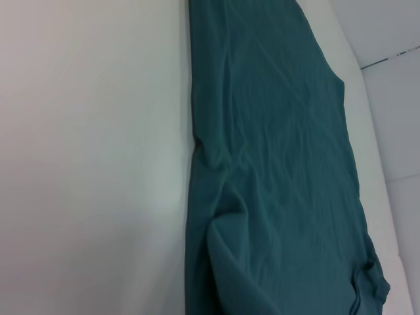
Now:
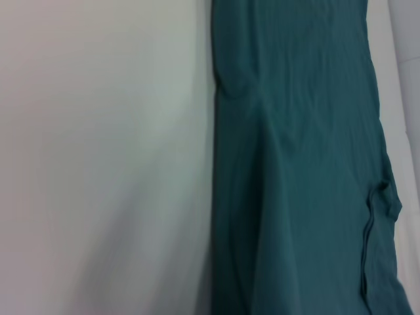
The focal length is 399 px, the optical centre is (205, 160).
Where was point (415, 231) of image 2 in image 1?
out of view
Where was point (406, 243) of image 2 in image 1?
out of view
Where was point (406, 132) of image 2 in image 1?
[400, 254]
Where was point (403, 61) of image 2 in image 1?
[391, 180]
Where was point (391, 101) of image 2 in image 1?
[383, 223]
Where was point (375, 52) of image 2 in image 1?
[364, 176]
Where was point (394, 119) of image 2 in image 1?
[387, 243]
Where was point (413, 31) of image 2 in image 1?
[399, 152]
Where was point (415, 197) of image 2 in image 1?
out of view
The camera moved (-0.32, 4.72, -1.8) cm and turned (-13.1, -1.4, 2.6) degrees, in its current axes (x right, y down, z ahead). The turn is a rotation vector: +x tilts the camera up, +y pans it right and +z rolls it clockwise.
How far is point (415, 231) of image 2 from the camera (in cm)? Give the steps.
Match in image 1: out of view, so can't triangulate
Estimated depth ≈ 78.3 cm
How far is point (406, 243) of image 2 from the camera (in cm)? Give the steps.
Match in image 1: out of view, so can't triangulate
Estimated depth ≈ 68.3 cm
